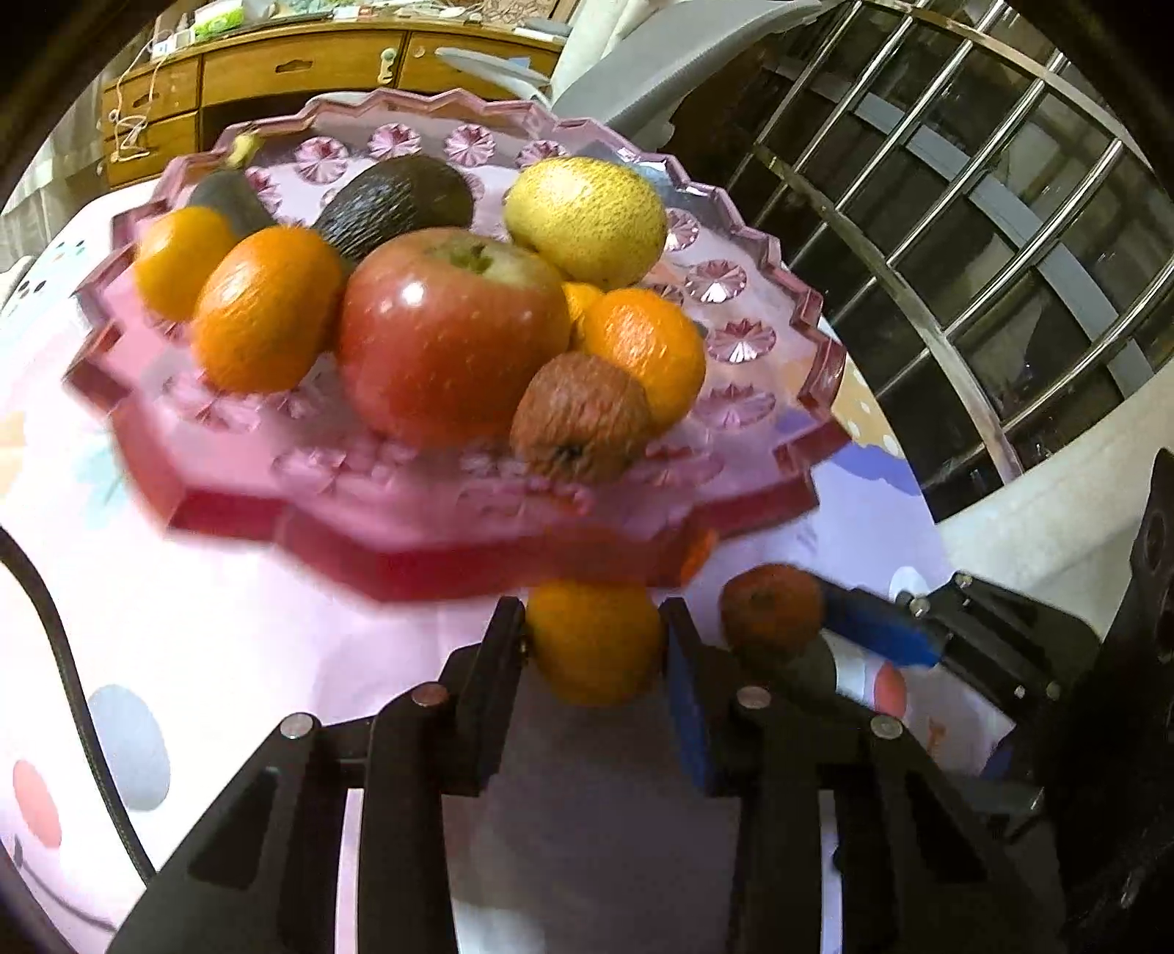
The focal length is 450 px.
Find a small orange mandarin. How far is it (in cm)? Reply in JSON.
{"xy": [595, 643], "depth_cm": 9.9}
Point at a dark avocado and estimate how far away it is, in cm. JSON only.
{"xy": [400, 199], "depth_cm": 13.3}
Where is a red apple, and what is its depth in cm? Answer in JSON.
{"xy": [448, 331], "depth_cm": 9.1}
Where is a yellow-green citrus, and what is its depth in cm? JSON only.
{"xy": [588, 221], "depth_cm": 14.3}
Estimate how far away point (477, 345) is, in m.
0.094
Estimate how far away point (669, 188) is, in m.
0.201
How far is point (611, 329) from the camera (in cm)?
11.4
